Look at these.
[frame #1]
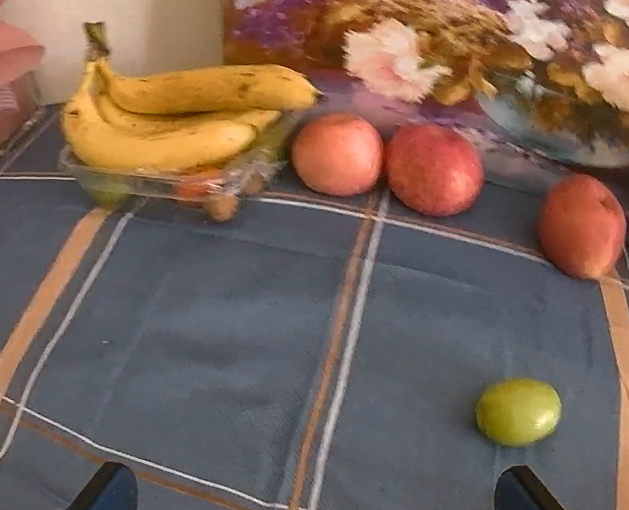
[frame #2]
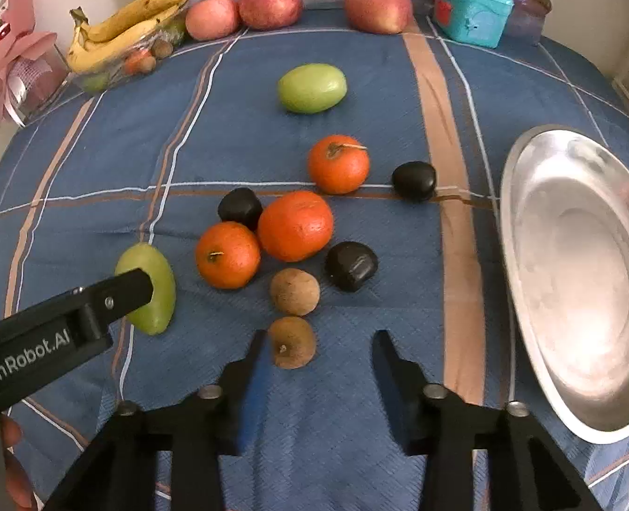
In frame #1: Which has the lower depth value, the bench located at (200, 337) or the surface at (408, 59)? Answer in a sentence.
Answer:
The nearer one is the bench located at (200, 337).
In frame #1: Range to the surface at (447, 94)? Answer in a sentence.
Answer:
It's 34.2 centimeters away.
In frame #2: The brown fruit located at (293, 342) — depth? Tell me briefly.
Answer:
Close to 13.0 centimeters.
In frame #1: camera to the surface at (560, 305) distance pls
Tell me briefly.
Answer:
Looks like 28.3 centimeters.
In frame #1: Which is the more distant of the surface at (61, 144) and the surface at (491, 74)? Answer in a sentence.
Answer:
I think the surface at (61, 144).
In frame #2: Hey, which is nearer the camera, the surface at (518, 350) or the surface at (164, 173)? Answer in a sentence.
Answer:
The surface at (518, 350) is nearer the lens.
